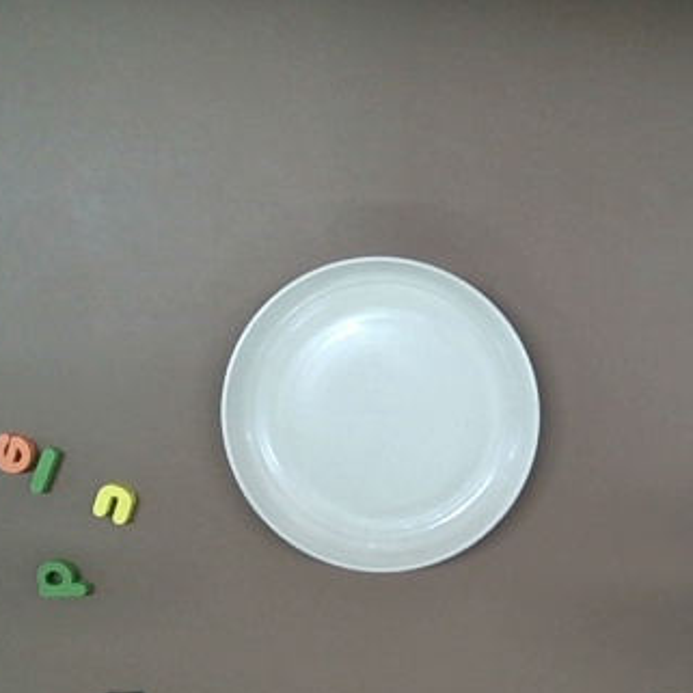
Compared to 40 cm, is the plate near (381, 387) wider?
Answer:
no
Could you estimate how far the plate near (381, 387) is from the camera (cm)? Digits only.
Answer:
54.0
